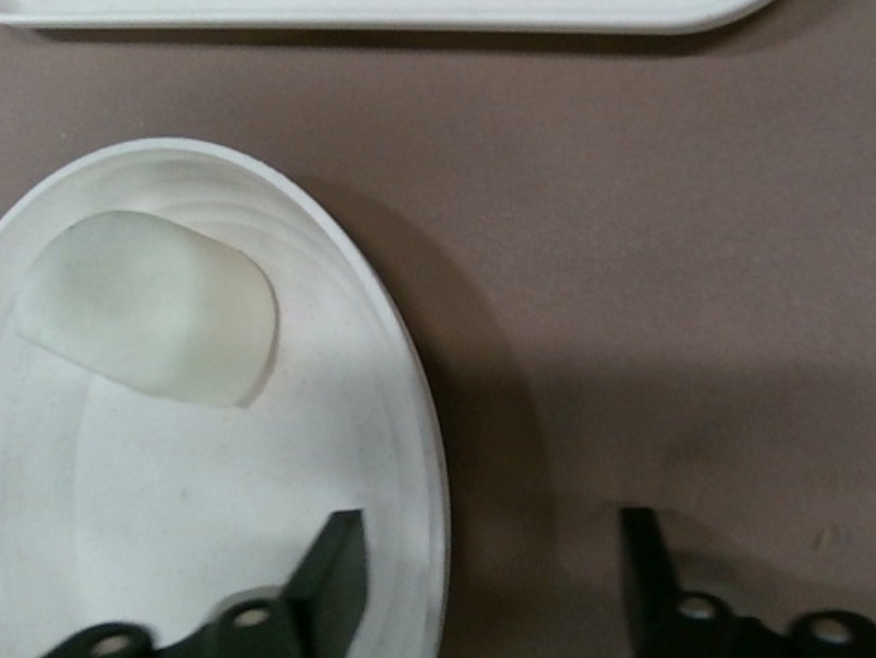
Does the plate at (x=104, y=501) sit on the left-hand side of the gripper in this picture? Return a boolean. True
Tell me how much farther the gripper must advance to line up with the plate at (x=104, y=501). 0.042 m more.
